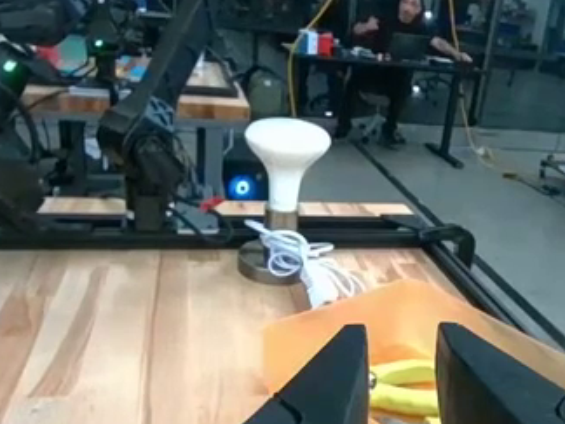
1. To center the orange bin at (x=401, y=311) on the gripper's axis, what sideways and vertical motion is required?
Right 31 mm, then down 188 mm
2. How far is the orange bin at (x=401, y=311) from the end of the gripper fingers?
About 441 mm
